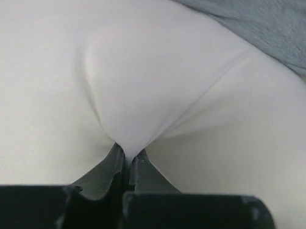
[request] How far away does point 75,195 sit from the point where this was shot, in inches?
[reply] Around 1.6 in.
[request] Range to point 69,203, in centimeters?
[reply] 3.8 cm.
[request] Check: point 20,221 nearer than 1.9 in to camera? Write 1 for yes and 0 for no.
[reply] 1
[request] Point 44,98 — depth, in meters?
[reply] About 0.179 m.
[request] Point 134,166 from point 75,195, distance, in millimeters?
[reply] Around 62 mm.
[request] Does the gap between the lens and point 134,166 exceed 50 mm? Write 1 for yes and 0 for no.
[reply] 1
